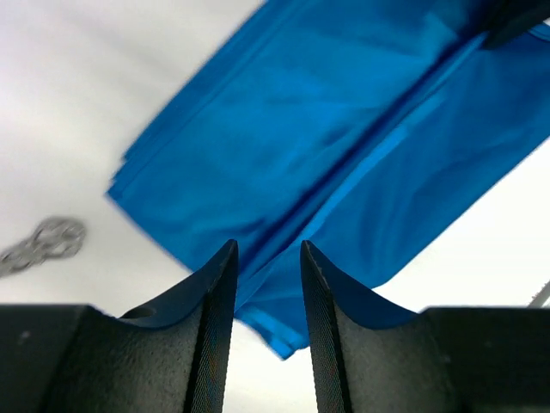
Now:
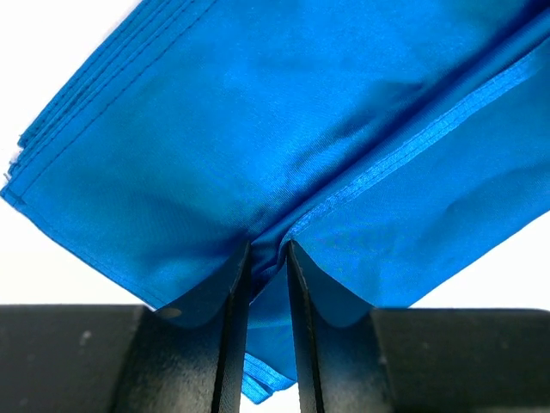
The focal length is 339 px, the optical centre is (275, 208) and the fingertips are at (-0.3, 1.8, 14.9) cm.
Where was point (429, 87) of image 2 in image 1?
[385, 108]
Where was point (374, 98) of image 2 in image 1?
[348, 118]
